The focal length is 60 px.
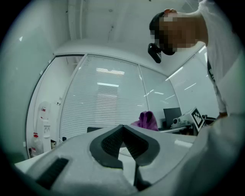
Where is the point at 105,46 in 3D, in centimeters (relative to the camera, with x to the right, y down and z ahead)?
(-48.3, -143.2, 128.0)

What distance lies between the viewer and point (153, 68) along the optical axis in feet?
5.213

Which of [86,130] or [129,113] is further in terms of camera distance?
[129,113]

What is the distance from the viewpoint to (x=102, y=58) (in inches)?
43.16

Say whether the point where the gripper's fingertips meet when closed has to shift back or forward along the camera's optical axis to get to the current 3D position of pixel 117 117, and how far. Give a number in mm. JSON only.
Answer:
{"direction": "forward", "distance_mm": 628}

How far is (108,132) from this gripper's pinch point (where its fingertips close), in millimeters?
48

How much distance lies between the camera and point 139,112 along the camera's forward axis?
859 mm

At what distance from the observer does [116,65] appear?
1.121 metres

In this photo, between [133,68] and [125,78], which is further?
[133,68]

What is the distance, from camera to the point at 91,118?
2.079 ft

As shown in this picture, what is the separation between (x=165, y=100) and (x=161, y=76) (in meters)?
0.832

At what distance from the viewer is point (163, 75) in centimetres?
162.8

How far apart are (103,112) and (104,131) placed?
0.692 metres

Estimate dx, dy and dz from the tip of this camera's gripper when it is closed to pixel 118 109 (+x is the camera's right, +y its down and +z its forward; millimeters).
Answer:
(-70, 117, 670)

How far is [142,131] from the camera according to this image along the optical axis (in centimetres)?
7.6

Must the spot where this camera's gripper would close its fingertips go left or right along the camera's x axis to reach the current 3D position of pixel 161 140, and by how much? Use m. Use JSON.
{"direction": "right", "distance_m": 0.032}

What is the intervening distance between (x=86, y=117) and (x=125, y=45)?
2067 millimetres

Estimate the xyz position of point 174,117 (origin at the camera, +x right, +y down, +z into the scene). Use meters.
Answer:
(0.921, 0.351, 0.797)

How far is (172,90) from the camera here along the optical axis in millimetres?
1449

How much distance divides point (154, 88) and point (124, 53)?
125.7cm

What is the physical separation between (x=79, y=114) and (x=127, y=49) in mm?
2067

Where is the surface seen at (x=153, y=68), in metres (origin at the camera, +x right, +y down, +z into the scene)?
(0.971, -0.886, 1.553)

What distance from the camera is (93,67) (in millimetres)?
929

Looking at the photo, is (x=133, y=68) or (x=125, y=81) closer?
(x=125, y=81)

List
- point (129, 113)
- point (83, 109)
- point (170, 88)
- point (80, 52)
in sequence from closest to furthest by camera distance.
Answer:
point (83, 109)
point (129, 113)
point (80, 52)
point (170, 88)

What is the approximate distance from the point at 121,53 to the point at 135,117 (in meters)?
1.618

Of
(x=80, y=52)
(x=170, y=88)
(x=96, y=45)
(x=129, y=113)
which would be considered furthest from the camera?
(x=170, y=88)
